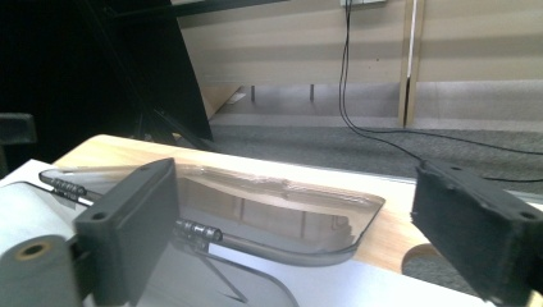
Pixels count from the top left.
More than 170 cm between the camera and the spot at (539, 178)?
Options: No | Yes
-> No
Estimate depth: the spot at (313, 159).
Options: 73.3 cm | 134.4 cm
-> 134.4 cm
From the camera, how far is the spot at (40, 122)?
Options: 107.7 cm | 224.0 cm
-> 107.7 cm
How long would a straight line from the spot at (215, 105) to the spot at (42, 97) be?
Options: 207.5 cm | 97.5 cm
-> 97.5 cm
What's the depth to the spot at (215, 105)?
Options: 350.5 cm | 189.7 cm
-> 189.7 cm
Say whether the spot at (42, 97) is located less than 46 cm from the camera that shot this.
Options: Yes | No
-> No
